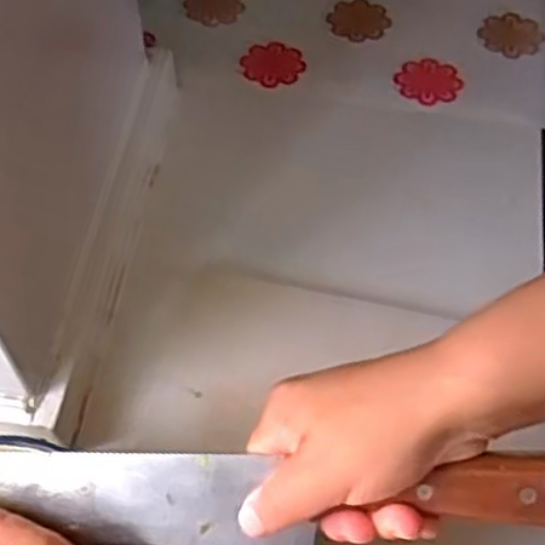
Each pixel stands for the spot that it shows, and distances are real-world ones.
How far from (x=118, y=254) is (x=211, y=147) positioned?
120mm

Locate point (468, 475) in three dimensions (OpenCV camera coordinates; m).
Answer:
(0.081, 0.084, 0.360)

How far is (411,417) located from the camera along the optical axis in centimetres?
34.0

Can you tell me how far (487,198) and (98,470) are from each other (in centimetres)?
39.2

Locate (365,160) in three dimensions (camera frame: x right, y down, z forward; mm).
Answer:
(74, -90, 681)

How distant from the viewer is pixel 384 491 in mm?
350

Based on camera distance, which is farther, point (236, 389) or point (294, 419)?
point (236, 389)

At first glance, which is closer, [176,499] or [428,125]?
[176,499]

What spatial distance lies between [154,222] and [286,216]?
0.331 ft

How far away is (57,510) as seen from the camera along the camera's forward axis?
1.326ft

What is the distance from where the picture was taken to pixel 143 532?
0.400 metres

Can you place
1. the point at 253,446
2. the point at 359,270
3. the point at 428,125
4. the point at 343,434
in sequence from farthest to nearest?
1. the point at 428,125
2. the point at 359,270
3. the point at 253,446
4. the point at 343,434

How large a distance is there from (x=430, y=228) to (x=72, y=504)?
0.356 m

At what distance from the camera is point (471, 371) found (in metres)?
0.339

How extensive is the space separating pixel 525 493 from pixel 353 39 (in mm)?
484

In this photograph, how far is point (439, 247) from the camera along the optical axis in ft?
2.082

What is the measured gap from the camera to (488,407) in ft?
1.125

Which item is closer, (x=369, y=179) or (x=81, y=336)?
(x=81, y=336)

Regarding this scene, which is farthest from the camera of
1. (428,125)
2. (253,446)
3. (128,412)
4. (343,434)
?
(428,125)

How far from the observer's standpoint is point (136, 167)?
2.169ft

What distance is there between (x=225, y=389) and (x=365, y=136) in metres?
0.252

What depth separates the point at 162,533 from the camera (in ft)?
1.306

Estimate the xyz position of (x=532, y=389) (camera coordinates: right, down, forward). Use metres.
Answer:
(0.102, 0.046, 0.343)
